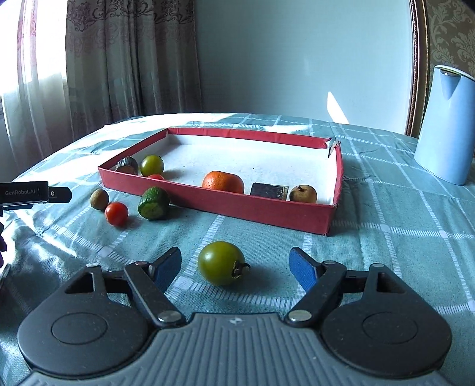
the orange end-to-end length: 41 mm
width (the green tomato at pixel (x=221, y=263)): 33 mm
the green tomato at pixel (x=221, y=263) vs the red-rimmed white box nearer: The green tomato
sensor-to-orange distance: 221 mm
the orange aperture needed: 19 mm
